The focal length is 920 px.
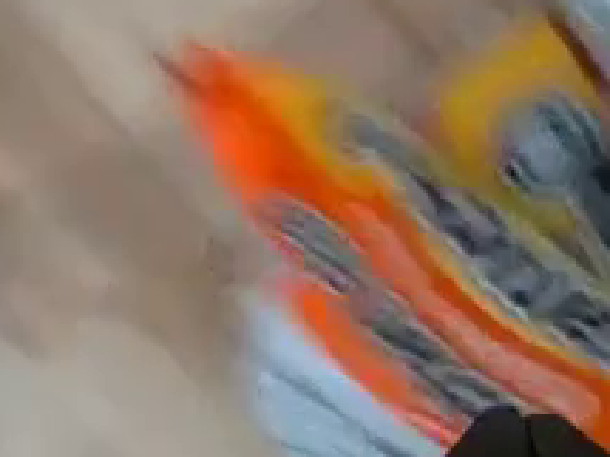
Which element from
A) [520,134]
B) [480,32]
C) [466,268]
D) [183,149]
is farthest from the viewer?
[183,149]

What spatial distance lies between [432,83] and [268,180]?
98 mm

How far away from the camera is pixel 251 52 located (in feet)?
0.847

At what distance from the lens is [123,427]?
0.976ft

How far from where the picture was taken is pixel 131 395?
0.964ft

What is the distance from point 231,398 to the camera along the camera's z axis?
0.926 ft

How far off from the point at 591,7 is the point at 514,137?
0.205 feet

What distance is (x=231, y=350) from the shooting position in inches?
10.95

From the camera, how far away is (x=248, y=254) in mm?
271

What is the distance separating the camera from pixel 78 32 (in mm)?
273

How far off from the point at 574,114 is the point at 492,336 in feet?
0.215

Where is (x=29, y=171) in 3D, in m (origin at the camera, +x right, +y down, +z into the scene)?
(-0.079, -0.016, 0.288)

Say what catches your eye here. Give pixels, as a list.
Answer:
- orange packet (497, 322)

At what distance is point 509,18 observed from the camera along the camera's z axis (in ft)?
0.761

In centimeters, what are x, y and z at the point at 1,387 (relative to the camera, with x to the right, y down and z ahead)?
(-9.6, 5.1, 30.9)

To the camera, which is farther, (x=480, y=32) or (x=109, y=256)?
(x=109, y=256)

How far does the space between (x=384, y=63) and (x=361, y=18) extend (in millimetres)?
13

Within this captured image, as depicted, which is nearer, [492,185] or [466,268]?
[466,268]
